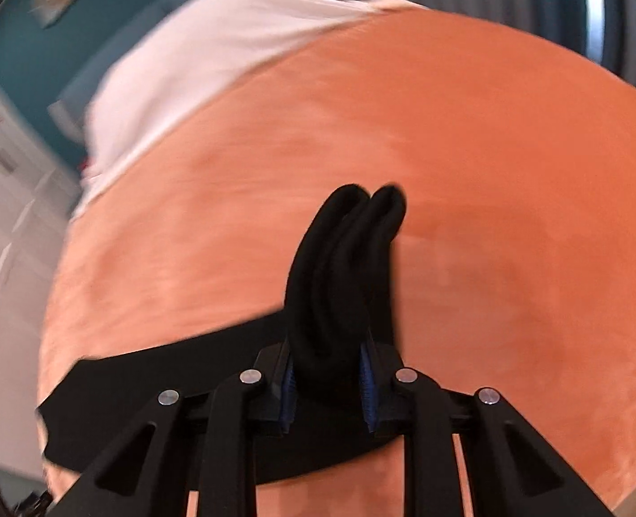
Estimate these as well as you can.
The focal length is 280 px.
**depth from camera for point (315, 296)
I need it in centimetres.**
13 cm

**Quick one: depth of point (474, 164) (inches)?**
10 in

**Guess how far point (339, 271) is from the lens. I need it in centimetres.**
13 cm

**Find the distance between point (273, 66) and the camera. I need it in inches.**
28 in

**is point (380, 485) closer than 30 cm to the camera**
yes

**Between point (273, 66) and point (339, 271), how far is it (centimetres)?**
84 cm

